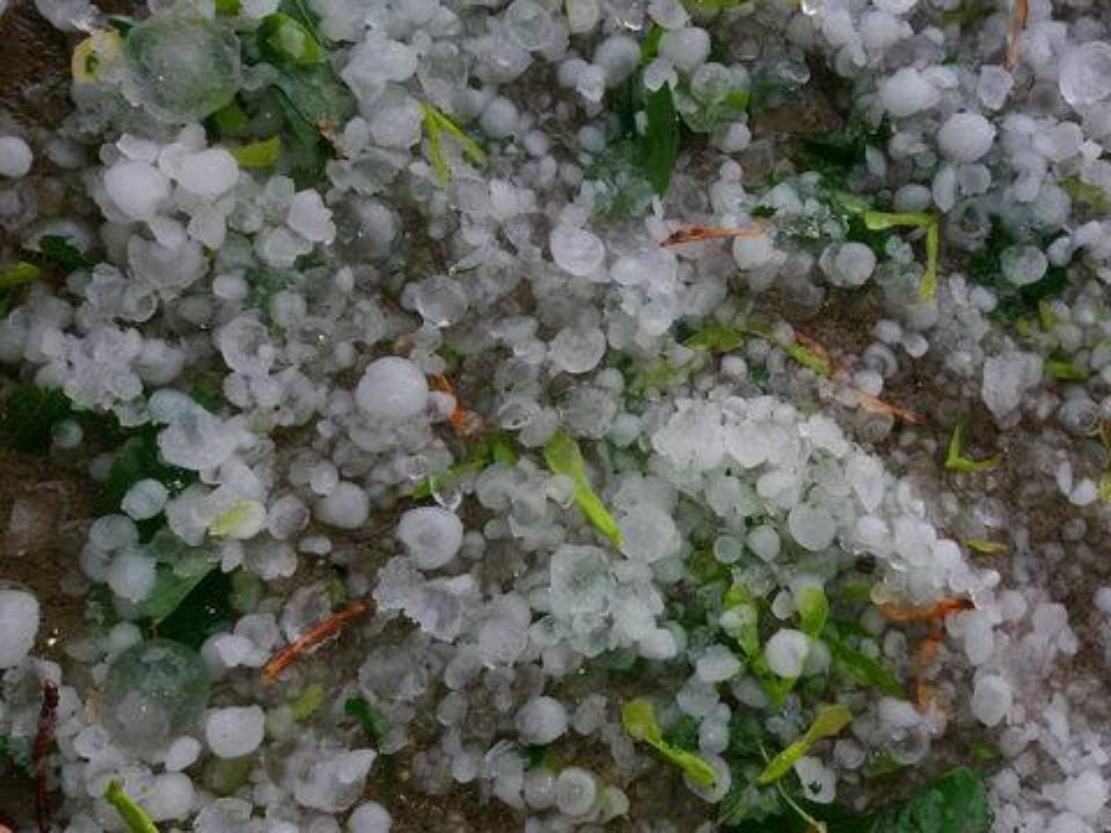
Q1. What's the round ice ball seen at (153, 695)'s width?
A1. 27 mm

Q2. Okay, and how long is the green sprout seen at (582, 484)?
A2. 31 mm

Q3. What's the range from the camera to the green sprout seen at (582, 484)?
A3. 546 mm

